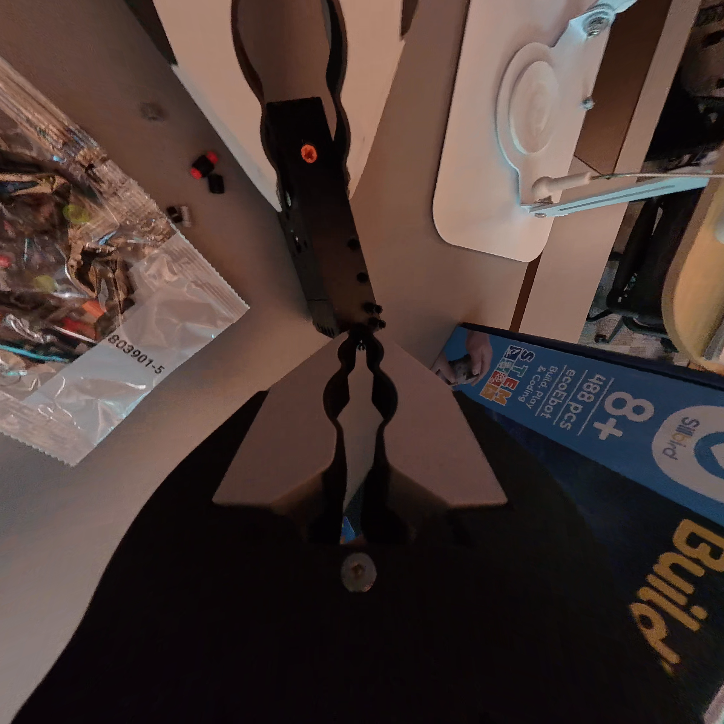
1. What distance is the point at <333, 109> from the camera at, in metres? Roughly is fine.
0.18
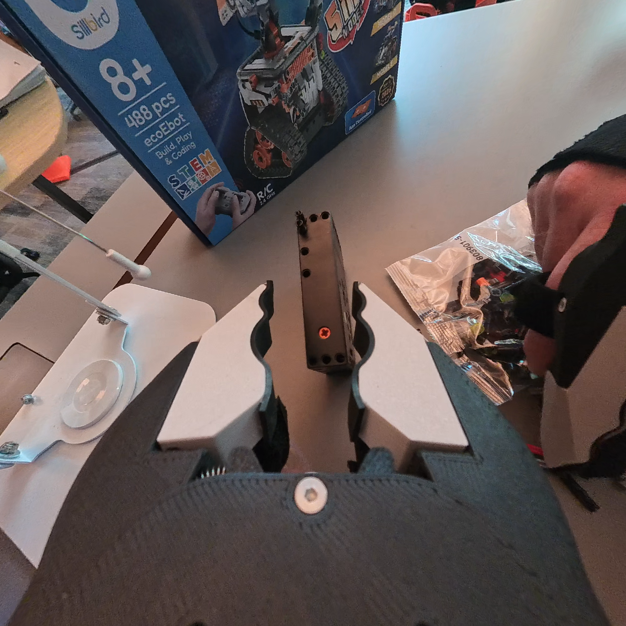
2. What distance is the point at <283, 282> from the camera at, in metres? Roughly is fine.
0.26
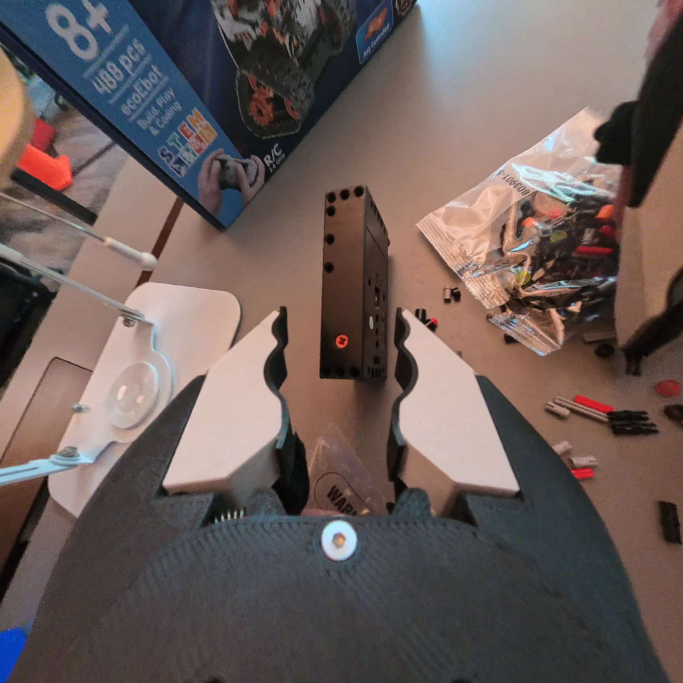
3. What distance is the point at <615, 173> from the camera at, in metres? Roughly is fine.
0.17
